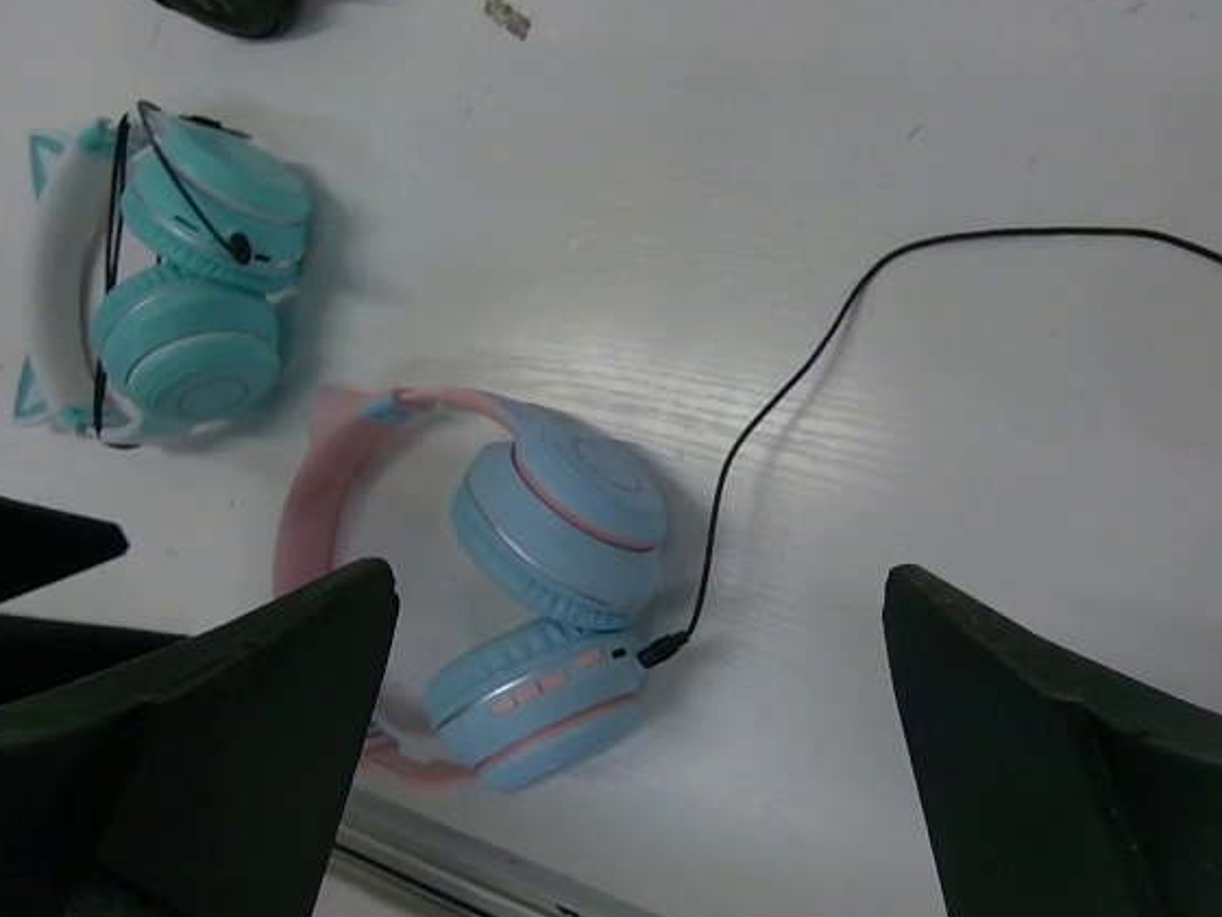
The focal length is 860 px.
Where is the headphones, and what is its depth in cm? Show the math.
Pixel: (181, 340)
Edge pixels: (157, 436), (173, 116)
Size in pixels = √((173 − 157)² + (436 − 116)²) = 320 px
Physical size ≈ 15.4 cm
Depth = focal length × physical size ÷ size in pixels = 860 × 15.4 ÷ 320 = 41.4 cm
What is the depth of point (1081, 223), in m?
0.314
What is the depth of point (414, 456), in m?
0.418
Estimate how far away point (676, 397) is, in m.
0.369
